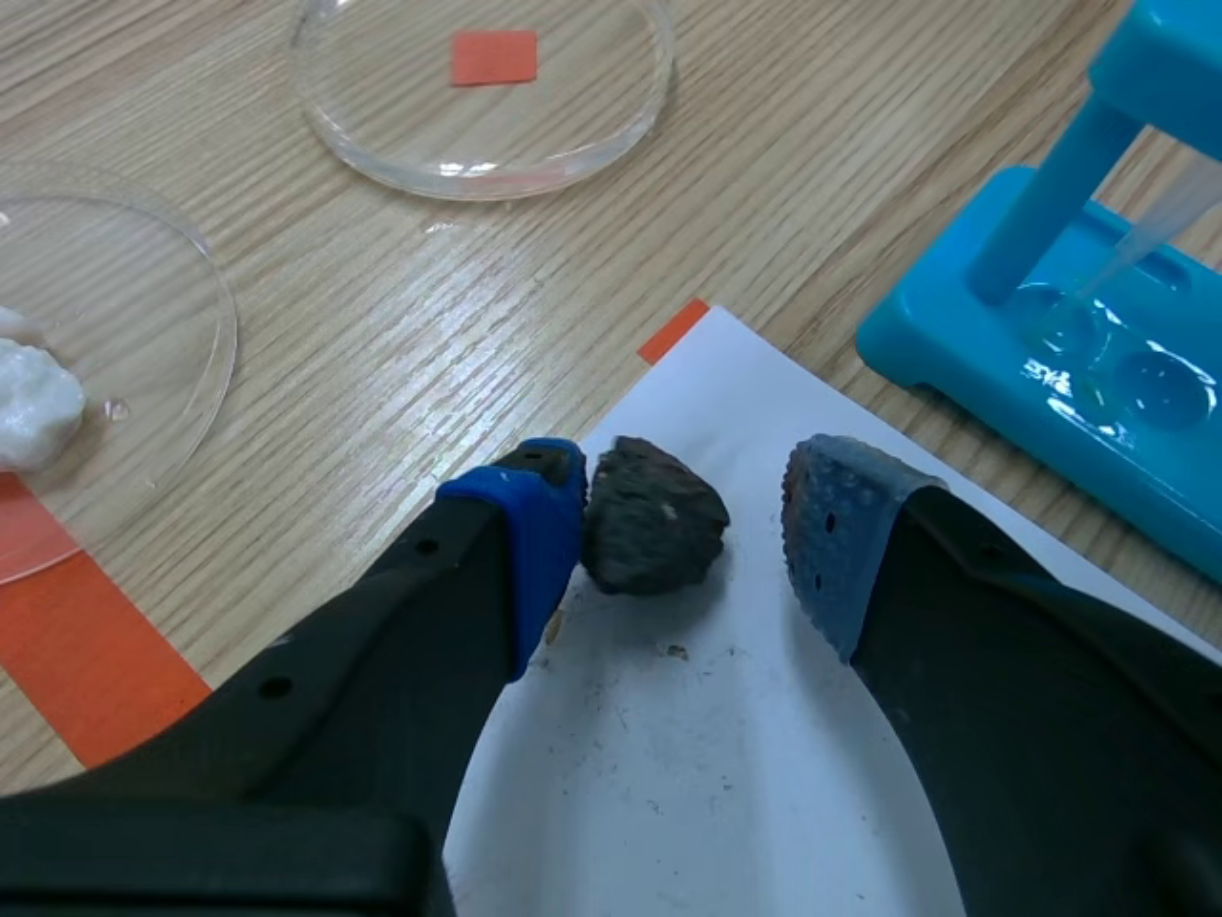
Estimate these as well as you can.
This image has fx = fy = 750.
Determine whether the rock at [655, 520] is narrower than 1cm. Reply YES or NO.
NO

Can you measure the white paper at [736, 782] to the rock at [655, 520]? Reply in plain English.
Looks like 4.4cm.

